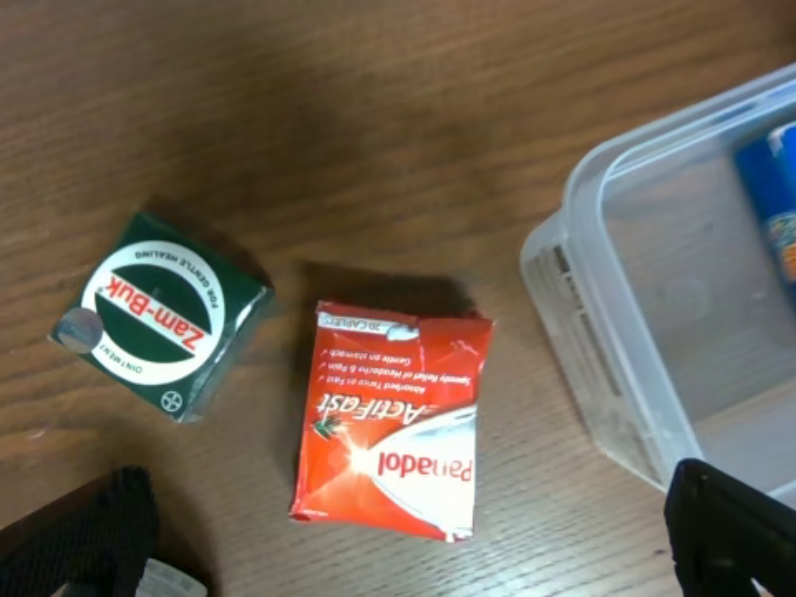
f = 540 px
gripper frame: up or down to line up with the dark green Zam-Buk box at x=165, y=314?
down

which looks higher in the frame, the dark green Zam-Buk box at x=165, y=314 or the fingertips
the dark green Zam-Buk box at x=165, y=314

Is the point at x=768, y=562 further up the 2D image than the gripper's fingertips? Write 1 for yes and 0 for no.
0

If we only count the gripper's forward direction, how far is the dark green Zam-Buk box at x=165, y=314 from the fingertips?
4.5 in

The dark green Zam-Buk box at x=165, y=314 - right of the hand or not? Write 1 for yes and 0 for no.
0

